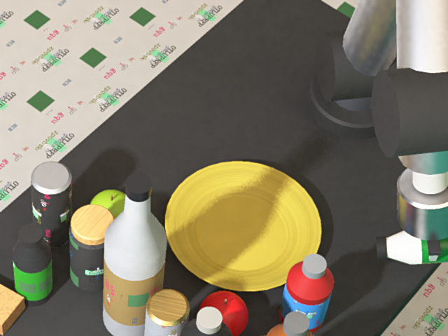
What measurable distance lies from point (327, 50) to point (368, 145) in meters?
0.164

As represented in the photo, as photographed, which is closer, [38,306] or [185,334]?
[185,334]

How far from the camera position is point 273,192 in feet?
6.167

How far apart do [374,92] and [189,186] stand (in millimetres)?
385

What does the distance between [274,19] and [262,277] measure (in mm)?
494

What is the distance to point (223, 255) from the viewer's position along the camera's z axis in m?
1.816

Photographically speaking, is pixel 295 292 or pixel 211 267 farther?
pixel 211 267

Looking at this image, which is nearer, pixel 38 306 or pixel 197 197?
pixel 38 306

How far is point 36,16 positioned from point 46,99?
0.847ft

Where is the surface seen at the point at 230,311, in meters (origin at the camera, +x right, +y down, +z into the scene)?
(0.009, 0.185, 1.701)

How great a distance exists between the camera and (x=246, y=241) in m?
1.833

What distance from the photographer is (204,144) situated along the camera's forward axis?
1935 mm

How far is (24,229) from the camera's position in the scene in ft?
5.430

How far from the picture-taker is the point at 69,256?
5.903ft

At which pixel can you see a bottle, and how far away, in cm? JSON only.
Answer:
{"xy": [132, 260], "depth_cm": 157.7}

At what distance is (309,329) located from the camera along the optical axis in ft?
5.726

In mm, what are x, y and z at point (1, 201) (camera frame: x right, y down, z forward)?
(-477, 73, 2824)

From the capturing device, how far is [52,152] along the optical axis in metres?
2.914
